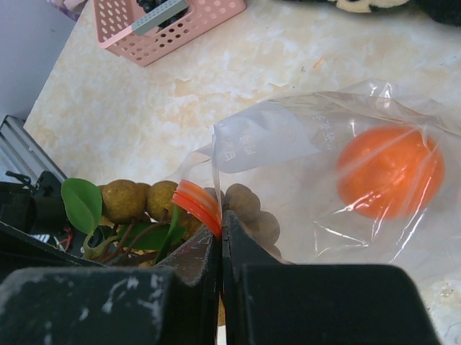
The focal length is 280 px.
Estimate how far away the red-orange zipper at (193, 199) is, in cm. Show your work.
True size: about 2.4 cm
Opposite edges: (177, 186), (220, 221)
Size in the image = sqrt((220 - 177)^2 + (221 - 186)^2) = 55 px
Depth = focal length * true size / size in the image = 280 * 2.4 / 55 = 12.2 cm
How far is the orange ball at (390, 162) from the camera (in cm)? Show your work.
True size: about 8.5 cm
Opposite edges: (389, 125), (392, 217)
Size in the image = sqrt((392 - 389)^2 + (217 - 125)^2) = 92 px
Depth = focal length * true size / size in the image = 280 * 8.5 / 92 = 25.9 cm
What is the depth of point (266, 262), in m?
0.077
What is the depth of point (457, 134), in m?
0.259
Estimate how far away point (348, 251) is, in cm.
28.0
